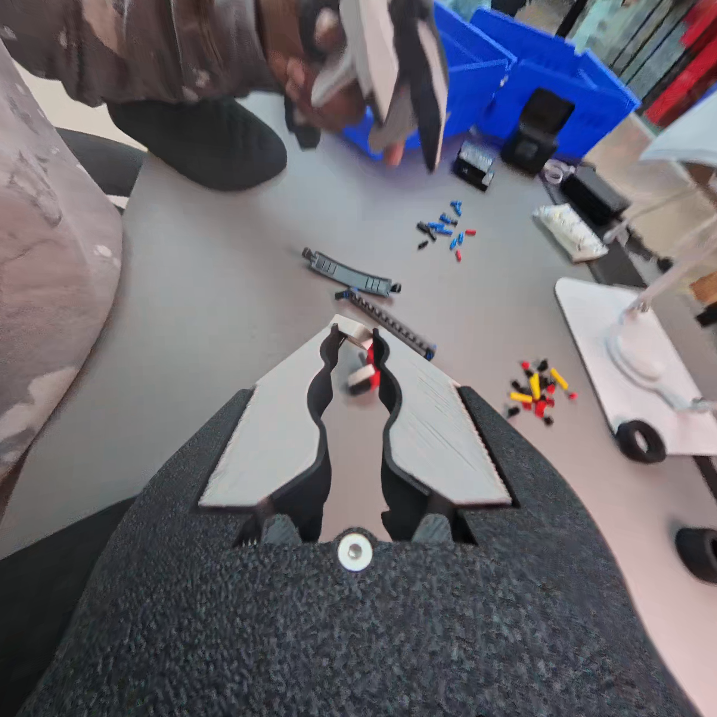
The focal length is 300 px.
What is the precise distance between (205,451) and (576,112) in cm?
79.1

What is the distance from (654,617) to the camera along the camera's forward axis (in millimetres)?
236

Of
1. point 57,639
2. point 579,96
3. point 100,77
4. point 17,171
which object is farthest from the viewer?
point 579,96

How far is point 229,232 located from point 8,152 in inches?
5.74

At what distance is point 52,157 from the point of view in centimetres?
20.9

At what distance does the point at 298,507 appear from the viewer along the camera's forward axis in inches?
2.74

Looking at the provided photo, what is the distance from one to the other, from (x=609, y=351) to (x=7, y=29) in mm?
660

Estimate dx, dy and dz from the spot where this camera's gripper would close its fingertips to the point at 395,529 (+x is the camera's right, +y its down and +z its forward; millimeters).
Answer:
(26, 136, 61)

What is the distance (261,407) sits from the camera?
3.44 inches

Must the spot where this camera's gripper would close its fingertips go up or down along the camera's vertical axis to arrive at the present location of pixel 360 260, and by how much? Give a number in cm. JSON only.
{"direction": "up", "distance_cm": 9.2}

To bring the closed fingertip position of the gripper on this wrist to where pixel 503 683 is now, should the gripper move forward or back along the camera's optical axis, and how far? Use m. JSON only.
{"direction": "back", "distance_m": 0.114}

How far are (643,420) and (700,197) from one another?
4263 millimetres

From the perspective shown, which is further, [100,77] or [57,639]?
[100,77]

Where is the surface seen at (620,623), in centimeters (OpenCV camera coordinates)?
(4.1, 4.1, 4.7)

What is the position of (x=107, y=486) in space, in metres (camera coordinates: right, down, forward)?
(-0.151, 0.077, 0.181)

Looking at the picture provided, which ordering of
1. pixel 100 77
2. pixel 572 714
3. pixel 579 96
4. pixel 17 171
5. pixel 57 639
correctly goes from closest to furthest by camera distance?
pixel 572 714 < pixel 57 639 < pixel 17 171 < pixel 100 77 < pixel 579 96

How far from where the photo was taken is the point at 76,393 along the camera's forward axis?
198mm

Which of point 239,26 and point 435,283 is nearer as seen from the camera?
point 239,26

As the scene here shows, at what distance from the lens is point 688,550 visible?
0.261 meters

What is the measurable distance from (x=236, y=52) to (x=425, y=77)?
0.177 metres

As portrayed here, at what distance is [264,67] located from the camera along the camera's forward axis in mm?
249

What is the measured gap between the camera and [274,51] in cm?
23.6

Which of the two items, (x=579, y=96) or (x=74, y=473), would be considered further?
(x=579, y=96)

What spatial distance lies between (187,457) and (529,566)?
75mm

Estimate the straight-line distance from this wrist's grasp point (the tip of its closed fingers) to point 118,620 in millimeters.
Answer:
125

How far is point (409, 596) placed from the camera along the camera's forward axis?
4.7 centimetres

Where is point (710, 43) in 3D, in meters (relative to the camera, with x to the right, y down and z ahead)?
(3.697, -3.309, 3.156)
